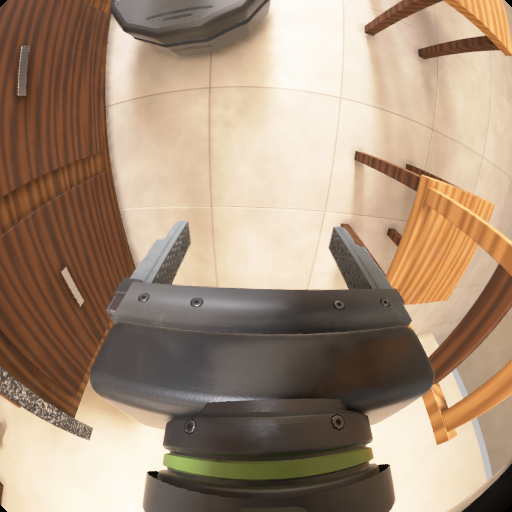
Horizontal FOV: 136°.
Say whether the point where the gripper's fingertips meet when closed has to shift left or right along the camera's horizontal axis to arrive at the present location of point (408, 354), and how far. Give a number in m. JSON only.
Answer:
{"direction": "right", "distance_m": 0.045}

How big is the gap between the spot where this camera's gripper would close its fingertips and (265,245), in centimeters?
85.3

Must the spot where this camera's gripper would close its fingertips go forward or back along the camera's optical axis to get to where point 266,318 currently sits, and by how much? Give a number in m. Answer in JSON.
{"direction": "back", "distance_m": 0.096}

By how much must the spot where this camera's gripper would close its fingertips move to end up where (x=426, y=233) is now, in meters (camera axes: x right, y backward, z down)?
(0.430, -0.263, -0.041)

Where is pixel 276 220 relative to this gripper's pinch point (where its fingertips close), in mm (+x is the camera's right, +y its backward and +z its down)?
(87, -778, -140)

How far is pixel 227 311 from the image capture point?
69 mm

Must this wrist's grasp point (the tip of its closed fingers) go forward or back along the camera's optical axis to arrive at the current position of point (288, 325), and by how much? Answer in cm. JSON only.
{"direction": "back", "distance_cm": 9.8}

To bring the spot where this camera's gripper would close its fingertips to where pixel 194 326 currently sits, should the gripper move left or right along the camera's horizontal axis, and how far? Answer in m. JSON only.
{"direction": "left", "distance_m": 0.023}

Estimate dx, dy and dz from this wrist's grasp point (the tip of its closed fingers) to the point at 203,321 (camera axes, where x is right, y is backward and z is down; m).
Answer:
(-0.021, 0.099, 0.037)

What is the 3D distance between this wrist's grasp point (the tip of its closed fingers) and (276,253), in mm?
882

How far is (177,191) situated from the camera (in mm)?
860

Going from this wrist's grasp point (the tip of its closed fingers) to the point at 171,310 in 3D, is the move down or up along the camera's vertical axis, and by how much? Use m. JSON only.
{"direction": "down", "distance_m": 0.035}

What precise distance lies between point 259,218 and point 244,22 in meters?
0.781

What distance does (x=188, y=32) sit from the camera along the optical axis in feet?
1.108

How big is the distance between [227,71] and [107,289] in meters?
1.017

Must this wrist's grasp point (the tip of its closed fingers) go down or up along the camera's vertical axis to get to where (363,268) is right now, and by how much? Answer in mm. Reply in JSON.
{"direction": "down", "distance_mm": 24}

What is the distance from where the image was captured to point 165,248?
4.81 inches

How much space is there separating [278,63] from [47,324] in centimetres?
118.8

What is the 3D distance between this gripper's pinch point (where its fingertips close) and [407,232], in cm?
47.5

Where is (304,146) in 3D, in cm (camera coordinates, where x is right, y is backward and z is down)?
(19.0, -75.4, -42.9)
